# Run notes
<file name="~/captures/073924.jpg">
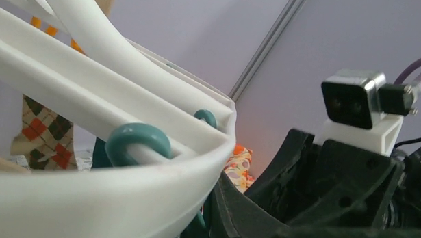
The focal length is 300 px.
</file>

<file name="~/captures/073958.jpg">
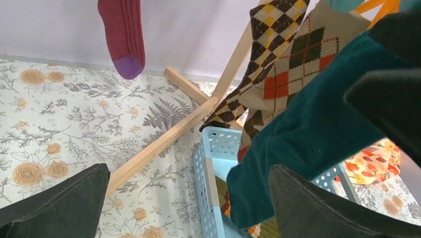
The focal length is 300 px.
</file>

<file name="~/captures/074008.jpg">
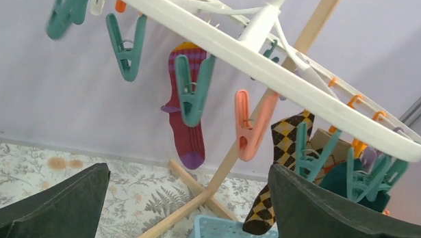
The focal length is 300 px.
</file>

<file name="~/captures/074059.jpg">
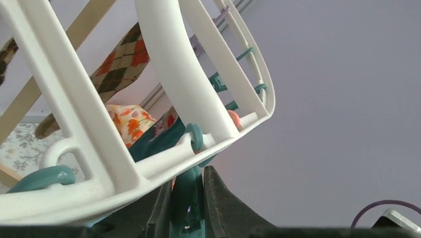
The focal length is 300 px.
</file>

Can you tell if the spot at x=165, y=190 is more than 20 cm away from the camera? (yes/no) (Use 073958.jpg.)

Yes.

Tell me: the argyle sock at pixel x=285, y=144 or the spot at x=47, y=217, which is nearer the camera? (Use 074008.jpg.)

Going with the spot at x=47, y=217.

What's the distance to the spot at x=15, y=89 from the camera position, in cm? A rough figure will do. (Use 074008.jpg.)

Close to 57 cm.

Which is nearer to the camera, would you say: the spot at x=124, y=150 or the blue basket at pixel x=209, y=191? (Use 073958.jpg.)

That's the blue basket at pixel x=209, y=191.

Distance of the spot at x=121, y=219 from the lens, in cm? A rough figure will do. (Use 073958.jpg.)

That's 43 cm.

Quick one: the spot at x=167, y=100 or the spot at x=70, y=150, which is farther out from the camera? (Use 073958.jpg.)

the spot at x=167, y=100

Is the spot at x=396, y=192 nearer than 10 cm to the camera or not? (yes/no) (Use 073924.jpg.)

No.

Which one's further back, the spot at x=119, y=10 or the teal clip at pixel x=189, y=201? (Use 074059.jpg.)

The spot at x=119, y=10 is further.

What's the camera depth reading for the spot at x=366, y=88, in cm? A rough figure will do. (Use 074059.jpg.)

I'd say 78 cm.

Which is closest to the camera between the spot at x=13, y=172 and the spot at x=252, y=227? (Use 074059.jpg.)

The spot at x=252, y=227 is the nearer one.

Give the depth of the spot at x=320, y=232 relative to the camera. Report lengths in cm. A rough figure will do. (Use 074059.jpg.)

3 cm.

